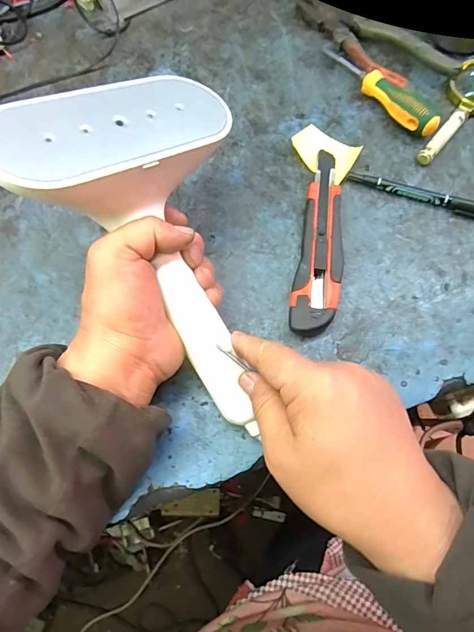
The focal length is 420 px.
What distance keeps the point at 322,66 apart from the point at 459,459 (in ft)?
1.344

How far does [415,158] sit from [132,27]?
35.7cm

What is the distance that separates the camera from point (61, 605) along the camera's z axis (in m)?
0.969

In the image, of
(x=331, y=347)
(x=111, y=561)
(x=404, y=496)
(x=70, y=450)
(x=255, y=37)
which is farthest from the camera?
(x=111, y=561)

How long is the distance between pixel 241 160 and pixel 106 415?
27.7 centimetres

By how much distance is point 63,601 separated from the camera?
97.1cm

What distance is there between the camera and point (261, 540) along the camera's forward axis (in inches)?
39.67

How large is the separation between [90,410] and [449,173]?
0.372m

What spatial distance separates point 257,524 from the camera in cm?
102.0

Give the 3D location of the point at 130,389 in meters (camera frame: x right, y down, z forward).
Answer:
(-0.069, 0.048, 0.269)

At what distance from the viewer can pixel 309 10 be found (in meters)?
0.468

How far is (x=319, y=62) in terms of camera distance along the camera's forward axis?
1.477ft

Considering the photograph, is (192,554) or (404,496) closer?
(404,496)

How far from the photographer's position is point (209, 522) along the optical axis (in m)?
0.996

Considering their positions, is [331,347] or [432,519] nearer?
[432,519]

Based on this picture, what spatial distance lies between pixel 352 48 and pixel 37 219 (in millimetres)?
368

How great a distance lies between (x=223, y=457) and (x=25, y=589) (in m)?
0.144

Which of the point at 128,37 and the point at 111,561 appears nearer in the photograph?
the point at 128,37

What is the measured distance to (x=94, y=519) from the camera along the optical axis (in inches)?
10.48

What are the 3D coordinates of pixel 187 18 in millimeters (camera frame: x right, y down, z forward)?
(-58, -346, 483)

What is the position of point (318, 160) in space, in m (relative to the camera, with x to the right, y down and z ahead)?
(0.077, -0.147, 0.392)

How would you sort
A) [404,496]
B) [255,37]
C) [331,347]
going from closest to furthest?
[404,496], [331,347], [255,37]

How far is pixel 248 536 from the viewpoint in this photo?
1014 millimetres
